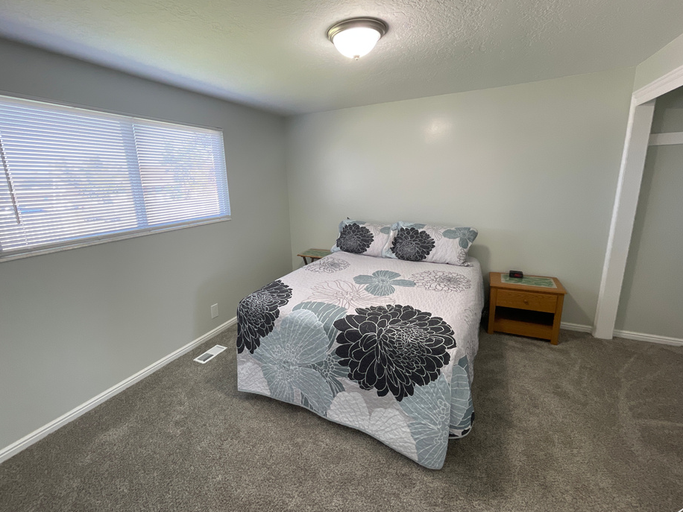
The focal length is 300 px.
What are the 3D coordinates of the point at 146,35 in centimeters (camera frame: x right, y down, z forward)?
(-101, -113, 145)

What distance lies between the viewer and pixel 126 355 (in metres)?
2.10

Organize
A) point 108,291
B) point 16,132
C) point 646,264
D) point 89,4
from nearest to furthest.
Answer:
1. point 89,4
2. point 16,132
3. point 108,291
4. point 646,264

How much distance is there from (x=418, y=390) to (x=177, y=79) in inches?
102

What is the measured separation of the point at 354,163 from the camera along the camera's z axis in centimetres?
338

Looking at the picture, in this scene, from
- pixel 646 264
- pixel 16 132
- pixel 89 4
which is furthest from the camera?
pixel 646 264

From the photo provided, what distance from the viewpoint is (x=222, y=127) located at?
8.94ft

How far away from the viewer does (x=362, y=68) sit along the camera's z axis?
2.08 m

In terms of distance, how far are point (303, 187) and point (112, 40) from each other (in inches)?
92.8

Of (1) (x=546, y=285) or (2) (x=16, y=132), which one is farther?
(1) (x=546, y=285)

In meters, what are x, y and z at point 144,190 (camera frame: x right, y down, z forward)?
(-1.50, -0.50, 2.16)

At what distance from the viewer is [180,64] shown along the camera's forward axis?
1.83 metres

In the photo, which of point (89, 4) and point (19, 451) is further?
point (19, 451)

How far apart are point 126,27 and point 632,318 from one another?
13.5 feet

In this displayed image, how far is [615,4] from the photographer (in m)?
1.41

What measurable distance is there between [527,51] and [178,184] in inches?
106

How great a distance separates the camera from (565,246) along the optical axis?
277 cm

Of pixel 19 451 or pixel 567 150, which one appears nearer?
pixel 19 451

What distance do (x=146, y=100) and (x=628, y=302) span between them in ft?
13.9

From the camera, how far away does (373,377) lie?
1.61 m

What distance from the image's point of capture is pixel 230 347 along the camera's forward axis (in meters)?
2.65

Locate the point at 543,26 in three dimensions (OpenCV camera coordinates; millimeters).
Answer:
(1053, -1205, 1593)

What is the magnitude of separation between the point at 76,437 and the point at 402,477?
1.87 meters
